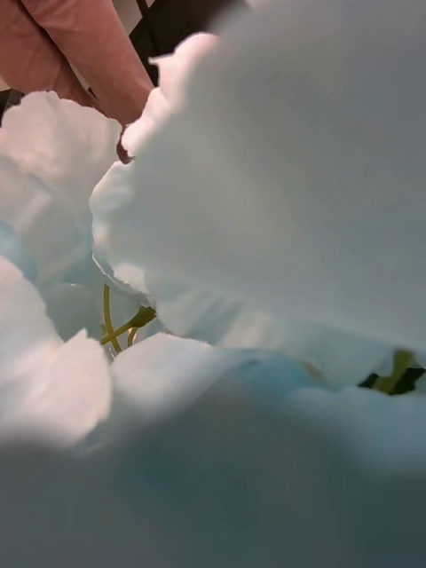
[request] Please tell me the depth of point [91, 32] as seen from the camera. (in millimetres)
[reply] About 627 millimetres.
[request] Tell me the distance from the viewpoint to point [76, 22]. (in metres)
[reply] About 0.611 metres.
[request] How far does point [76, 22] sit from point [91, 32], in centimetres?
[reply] About 2.7 centimetres.
